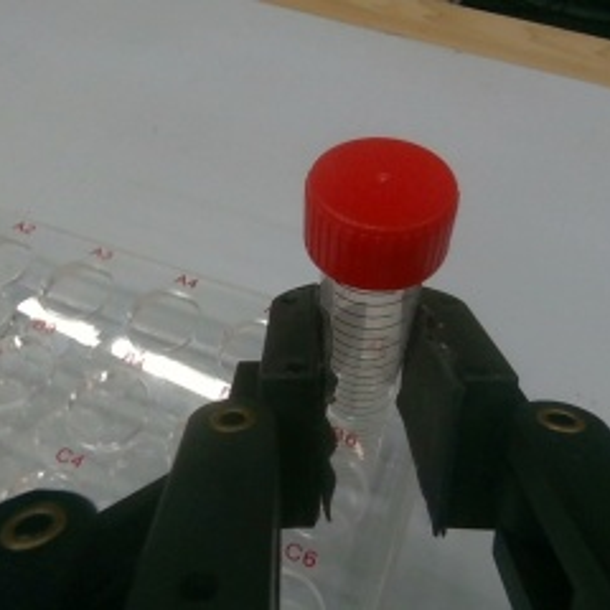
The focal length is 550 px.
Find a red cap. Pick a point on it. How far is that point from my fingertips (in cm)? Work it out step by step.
Where the fingertips would meet: at (352, 336), depth ≈ 11.2 cm
Red cap: at (382, 191), depth ≈ 5.9 cm
Ahead = object depth - fingertip depth = 5.9 - 11.2 = -5.3 cm
Right of the fingertips ≈ -0.1 cm
Down from the fingertips ≈ -1.8 cm
Total distance = √(ahead² + right² + down²) = √((-5.3)² + (-0.1)² + (-1.8)²) = 5.6 cm
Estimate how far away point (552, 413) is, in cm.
7.2
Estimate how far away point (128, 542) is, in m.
0.063
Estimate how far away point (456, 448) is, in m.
0.076
